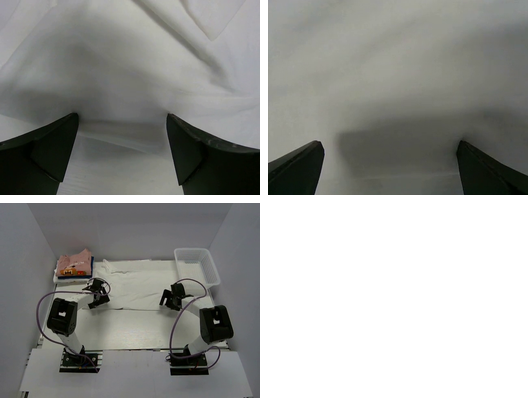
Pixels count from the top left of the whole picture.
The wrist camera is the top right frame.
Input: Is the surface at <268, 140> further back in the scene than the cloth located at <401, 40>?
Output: Yes
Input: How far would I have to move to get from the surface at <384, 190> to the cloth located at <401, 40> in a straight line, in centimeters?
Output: 10.0
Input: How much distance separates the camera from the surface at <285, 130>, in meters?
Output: 0.177
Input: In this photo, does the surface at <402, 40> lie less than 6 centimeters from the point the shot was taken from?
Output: No
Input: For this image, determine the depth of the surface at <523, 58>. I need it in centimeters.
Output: 12.6
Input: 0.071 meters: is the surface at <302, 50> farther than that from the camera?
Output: Yes
